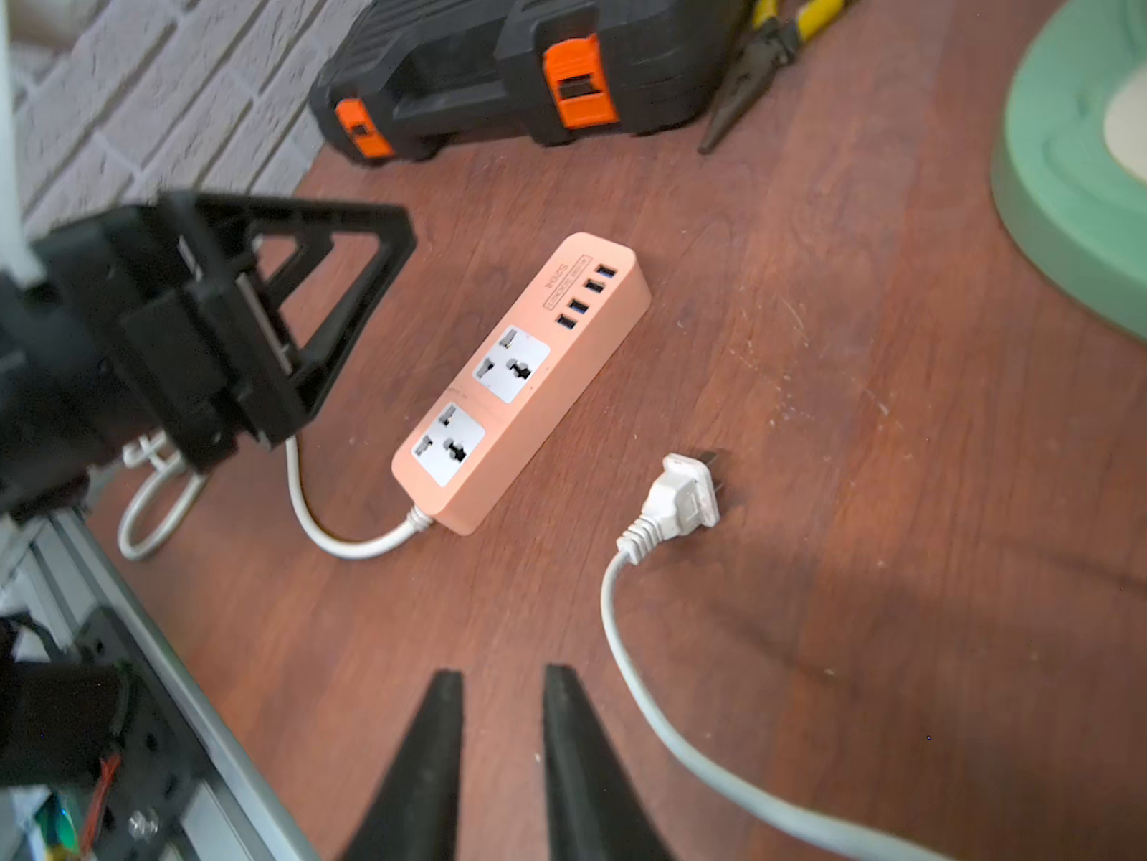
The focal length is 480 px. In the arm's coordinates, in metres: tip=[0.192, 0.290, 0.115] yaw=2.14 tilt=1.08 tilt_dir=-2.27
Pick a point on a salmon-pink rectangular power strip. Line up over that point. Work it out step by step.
Salmon-pink rectangular power strip: pixel (484, 428)
Where the gripper would land: (511, 699)
Gap right in the image ≈ -0.059 m
Gap up in the image ≈ 0.114 m
Image right, in the arm's axes = (cos(yaw), sin(yaw)) = (cos(2.14), sin(2.14)) = (-0.539, 0.842)
Image up, in the arm's axes = (-sin(yaw), cos(yaw)) = (-0.842, -0.539)
Move = gap right × image right + gap up × image up = -0.059 × (-0.539, 0.842) + 0.114 × (-0.842, -0.539) = (-0.064, -0.111) m
New position = tip + move = (0.192, 0.290) + (-0.064, -0.111) = (0.128, 0.179) m
Distance to move = √((-0.064)² + (-0.111)²) = 0.128 m
Lined up to begin with (within 0.02 m)? 0.128 ≥ 0.02, so no
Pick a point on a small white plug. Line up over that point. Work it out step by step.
Small white plug: pixel (680, 504)
Where the gripper would land: (511, 699)
Gap right in the image ≈ 0.024 m
Gap up in the image ≈ 0.068 m
Image right, in the arm's axes = (cos(yaw), sin(yaw)) = (cos(2.14), sin(2.14)) = (-0.539, 0.842)
Image up, in the arm's axes = (-sin(yaw), cos(yaw)) = (-0.842, -0.539)
Move = gap right × image right + gap up × image up = 0.024 × (-0.539, 0.842) + 0.068 × (-0.842, -0.539) = (-0.070, -0.016) m
New position = tip + move = (0.192, 0.290) + (-0.070, -0.016) = (0.122, 0.274) m
Distance to move = √((-0.070)² + (-0.016)²) = 0.072 m
Lined up to begin with (within 0.02 m)? 0.072 ≥ 0.02, so no
